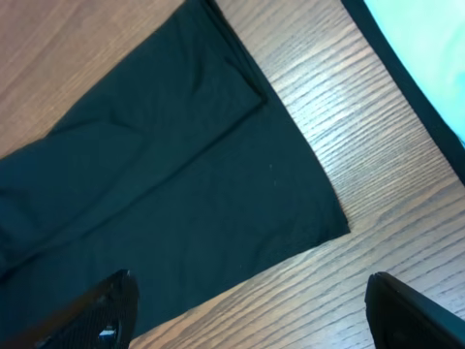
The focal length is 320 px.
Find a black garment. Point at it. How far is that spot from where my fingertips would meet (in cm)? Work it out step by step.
Where the fingertips would meet: pixel (250, 288), depth ~ 9.5 cm
Black garment: pixel (170, 188), depth ~ 35.2 cm
Forward = object depth - fingertip depth = 35.2 - 9.5 = 25.7 cm
Right of the fingertips ~ -9.0 cm
Down from the fingertips ~ -1.8 cm
Straight-line distance = sqrt(forward**2 + right**2 + down**2) = sqrt(25.7**2 + (-9.0)**2 + (-1.8)**2) = 27.3 cm
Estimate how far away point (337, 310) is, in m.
0.303
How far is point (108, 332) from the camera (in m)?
0.078
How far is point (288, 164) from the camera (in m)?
0.310
